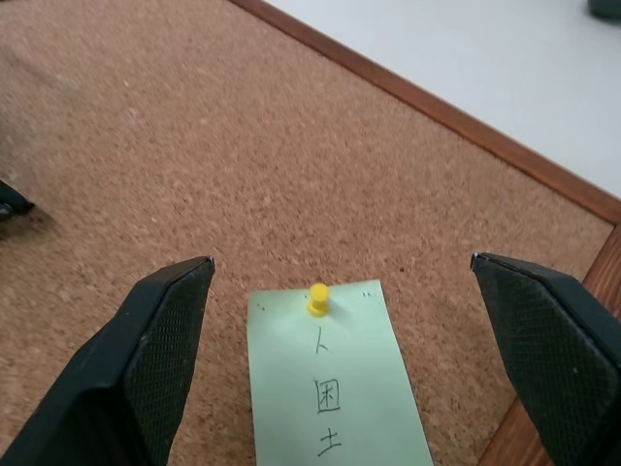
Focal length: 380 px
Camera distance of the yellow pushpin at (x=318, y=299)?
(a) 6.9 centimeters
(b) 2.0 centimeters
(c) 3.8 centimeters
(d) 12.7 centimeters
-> (d) 12.7 centimeters
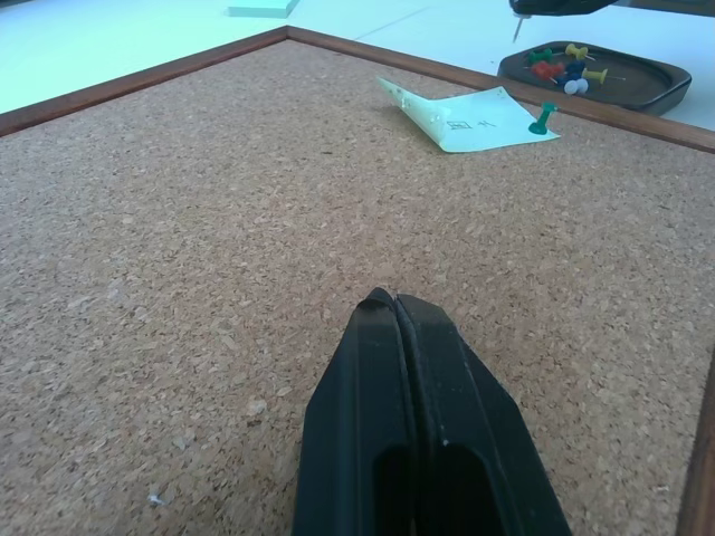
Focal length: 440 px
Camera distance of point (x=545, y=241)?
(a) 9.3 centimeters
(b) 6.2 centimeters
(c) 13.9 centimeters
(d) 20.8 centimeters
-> (c) 13.9 centimeters
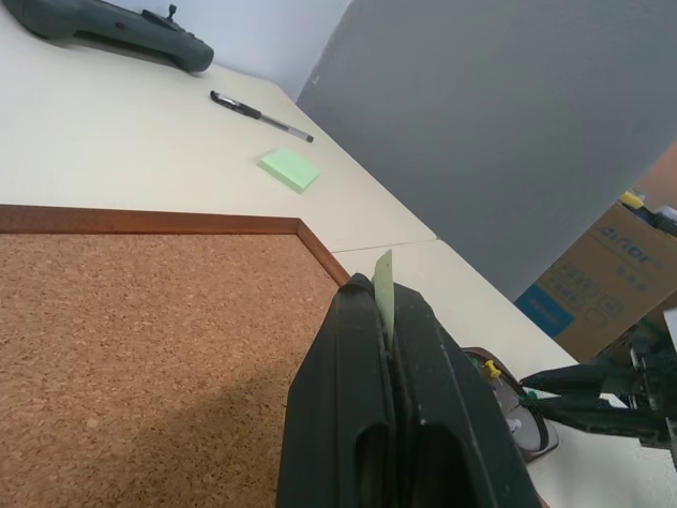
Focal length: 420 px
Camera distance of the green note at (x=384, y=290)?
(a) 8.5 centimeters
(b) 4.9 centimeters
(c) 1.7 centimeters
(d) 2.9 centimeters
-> (a) 8.5 centimeters
